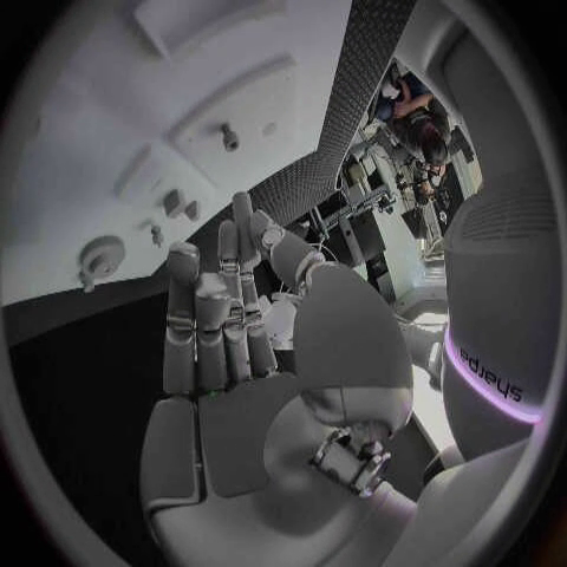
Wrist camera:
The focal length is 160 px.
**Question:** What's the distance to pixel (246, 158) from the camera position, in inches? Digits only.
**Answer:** 7

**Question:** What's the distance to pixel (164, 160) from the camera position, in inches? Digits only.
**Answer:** 4

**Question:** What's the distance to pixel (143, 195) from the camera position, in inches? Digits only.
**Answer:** 5

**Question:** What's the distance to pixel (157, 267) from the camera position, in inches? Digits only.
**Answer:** 11

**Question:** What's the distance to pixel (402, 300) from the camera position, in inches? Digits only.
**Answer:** 112

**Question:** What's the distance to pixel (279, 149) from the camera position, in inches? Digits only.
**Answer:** 7

